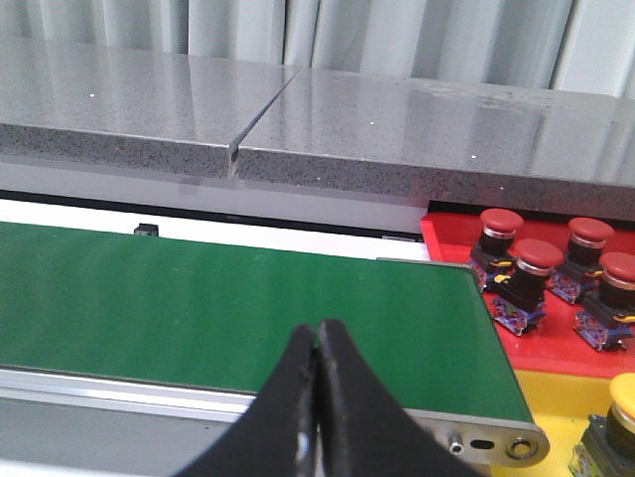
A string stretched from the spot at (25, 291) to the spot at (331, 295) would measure 19 cm.
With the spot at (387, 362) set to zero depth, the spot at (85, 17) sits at 82 cm.
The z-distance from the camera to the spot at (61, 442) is 27 cm.
